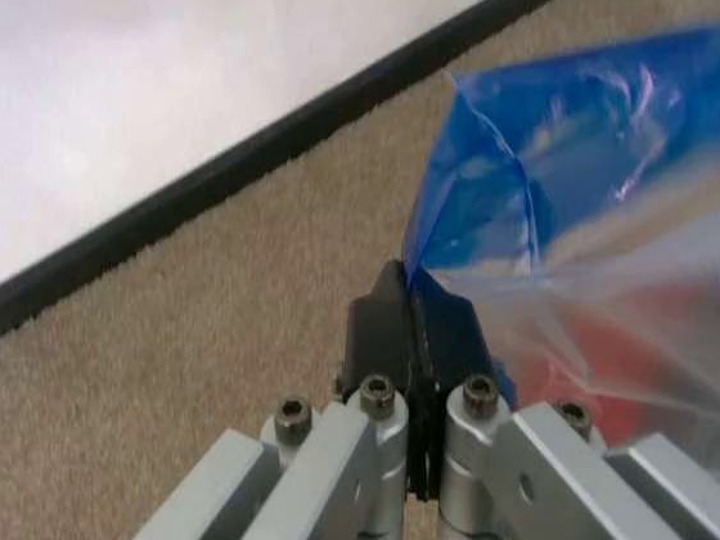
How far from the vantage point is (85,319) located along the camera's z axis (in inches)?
16.03

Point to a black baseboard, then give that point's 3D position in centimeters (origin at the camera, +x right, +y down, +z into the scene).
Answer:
(216, 179), at (-14.1, -6.7, 41.3)

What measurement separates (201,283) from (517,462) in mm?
392

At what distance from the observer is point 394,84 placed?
0.464 metres

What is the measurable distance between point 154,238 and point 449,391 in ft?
1.317

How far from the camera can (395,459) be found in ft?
0.292

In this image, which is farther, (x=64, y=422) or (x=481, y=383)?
(x=64, y=422)

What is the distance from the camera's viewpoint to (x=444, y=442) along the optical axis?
0.310ft

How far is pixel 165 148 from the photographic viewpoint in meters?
0.354

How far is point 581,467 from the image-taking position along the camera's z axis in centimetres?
6.6

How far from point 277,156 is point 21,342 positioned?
0.280 meters

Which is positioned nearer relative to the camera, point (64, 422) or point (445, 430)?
point (445, 430)

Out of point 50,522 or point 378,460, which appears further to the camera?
point 50,522

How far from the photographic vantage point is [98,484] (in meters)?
0.372

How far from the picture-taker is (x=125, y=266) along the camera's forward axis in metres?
0.421

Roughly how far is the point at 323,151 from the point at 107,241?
22.2 cm

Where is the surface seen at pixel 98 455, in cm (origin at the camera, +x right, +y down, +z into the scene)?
(-23.9, 12.8, 37.8)

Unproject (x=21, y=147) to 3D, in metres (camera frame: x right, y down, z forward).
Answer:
(-0.227, -0.062, 0.282)
